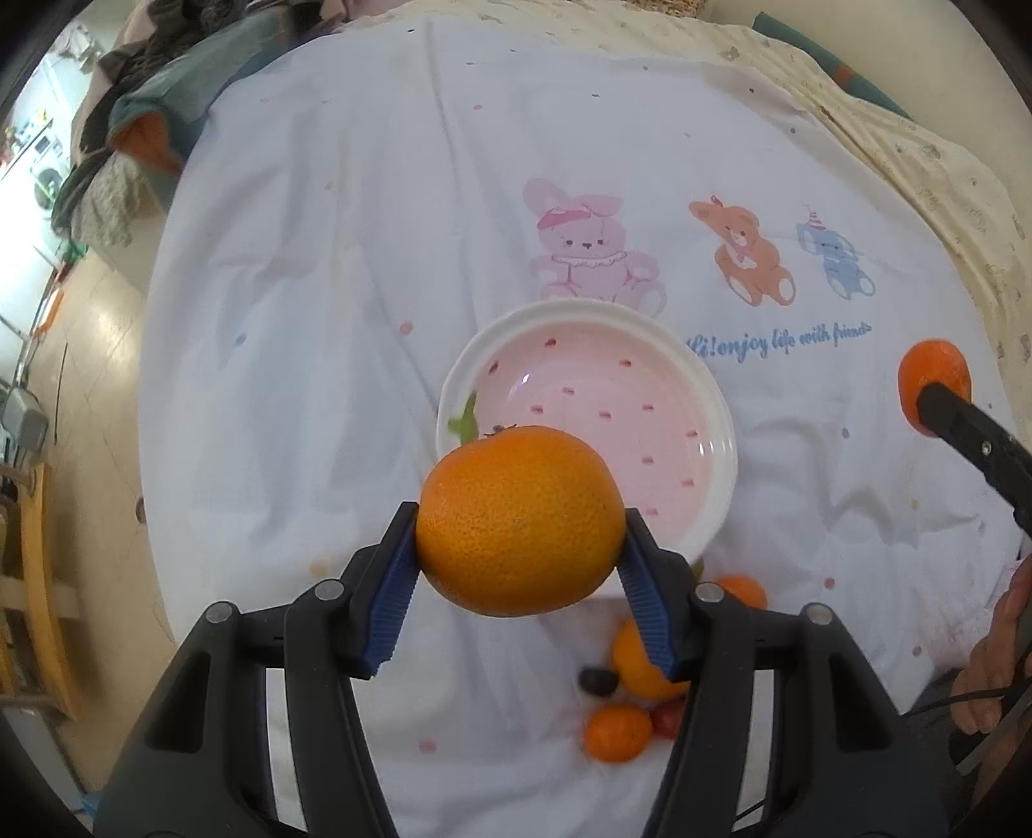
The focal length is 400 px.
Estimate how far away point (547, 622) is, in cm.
21.2
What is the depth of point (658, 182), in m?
0.345
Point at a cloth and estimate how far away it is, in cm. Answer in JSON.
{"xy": [317, 312], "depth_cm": 25.6}
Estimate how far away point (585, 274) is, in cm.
30.6
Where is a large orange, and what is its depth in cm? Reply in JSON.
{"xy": [521, 513], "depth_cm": 9.0}
